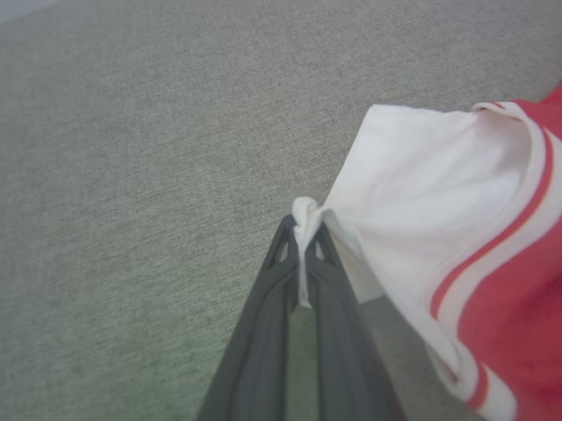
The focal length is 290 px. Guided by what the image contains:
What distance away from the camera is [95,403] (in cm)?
11.6

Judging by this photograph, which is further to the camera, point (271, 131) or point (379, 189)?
point (271, 131)

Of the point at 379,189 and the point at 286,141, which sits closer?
the point at 379,189

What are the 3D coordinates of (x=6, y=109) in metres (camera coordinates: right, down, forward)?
(-0.180, -0.067, 0.201)

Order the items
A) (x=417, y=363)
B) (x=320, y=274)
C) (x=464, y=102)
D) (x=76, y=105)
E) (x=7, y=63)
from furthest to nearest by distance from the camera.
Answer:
(x=7, y=63) > (x=76, y=105) > (x=464, y=102) > (x=417, y=363) > (x=320, y=274)

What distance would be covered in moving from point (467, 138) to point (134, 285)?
15.9cm

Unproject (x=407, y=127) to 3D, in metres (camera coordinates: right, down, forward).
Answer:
(0.059, -0.039, 0.128)

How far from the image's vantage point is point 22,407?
0.393 ft

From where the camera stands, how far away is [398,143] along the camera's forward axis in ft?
0.411

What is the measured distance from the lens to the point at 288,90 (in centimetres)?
16.0

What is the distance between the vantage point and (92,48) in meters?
0.216

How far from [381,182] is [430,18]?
0.435ft

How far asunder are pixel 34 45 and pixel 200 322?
27.1 centimetres

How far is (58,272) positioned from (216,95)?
0.116 metres

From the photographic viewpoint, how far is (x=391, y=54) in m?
0.160

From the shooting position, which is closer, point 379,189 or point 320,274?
point 320,274

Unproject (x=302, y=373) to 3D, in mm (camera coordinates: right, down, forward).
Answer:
(8, 60, 107)

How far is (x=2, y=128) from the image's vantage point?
19.2cm

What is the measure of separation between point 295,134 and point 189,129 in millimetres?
58

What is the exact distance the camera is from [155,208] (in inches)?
5.62

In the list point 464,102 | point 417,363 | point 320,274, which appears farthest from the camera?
point 464,102

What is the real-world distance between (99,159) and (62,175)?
20mm

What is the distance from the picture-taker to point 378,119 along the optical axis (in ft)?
0.446
